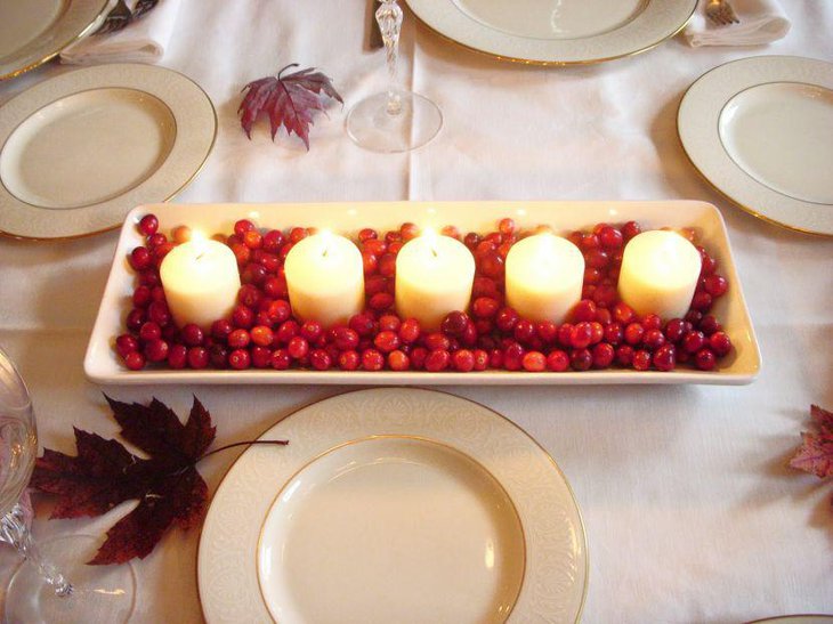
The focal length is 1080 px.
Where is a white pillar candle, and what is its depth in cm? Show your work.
Location: (433, 278)
Edge pixels: (420, 324), (446, 236)
Span in the image = √((446 − 420)² + (324 − 236)²) = 92 px
Actual span ≈ 5.7 cm
Depth = focal length × actual span / span in the image = 1080 × 5.7 / 92 = 66.9 cm
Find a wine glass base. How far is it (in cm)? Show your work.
Location: (395, 123)
Edge pixels: (347, 126), (442, 119)
Span in the image = √((442 − 347)² + (126 − 119)²) = 95 px
Actual span ≈ 7.4 cm
Depth = focal length × actual span / span in the image = 1080 × 7.4 / 95 = 84.1 cm
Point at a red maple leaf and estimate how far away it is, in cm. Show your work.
Location: (134, 477)
Edge pixels: (51, 516), (213, 438)
Span in the image = √((213 − 51)² + (516 − 438)²) = 180 px
Actual span ≈ 10.5 cm
Depth = focal length × actual span / span in the image = 1080 × 10.5 / 180 = 63.0 cm
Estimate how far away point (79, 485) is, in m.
0.630
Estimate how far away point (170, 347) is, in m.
0.681
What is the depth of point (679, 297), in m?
0.667
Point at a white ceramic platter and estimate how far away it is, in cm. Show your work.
Location: (422, 215)
Edge pixels: (107, 283), (737, 278)
Span in the image = √((737 − 107)² + (283 − 278)²) = 630 px
Actual span ≈ 42.2 cm
Depth = focal length × actual span / span in the image = 1080 × 42.2 / 630 = 72.3 cm
